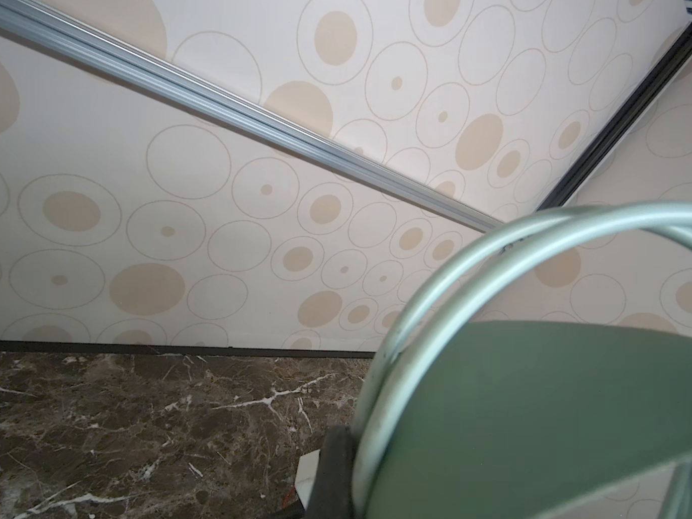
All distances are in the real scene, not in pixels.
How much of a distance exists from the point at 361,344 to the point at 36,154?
71.9 cm

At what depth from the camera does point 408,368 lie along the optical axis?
74mm

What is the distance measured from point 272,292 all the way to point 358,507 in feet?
2.06

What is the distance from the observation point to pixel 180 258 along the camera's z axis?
0.56m

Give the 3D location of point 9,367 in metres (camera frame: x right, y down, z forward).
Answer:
(-0.453, 0.136, 0.478)

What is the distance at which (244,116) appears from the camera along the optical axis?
0.43 metres

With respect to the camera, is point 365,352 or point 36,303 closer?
point 36,303

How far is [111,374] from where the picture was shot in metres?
0.54

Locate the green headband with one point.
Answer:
(586, 421)

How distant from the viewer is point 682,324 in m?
0.60

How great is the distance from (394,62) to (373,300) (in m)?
0.49

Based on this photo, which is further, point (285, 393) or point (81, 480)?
point (285, 393)

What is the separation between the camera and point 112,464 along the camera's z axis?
45.6 cm

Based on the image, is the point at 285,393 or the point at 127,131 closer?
the point at 127,131

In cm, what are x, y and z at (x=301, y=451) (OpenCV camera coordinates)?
(-7.6, 31.0, 59.7)

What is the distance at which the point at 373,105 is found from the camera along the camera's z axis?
0.51 metres

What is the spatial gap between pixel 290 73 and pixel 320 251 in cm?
30.5

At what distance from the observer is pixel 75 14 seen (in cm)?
34.1
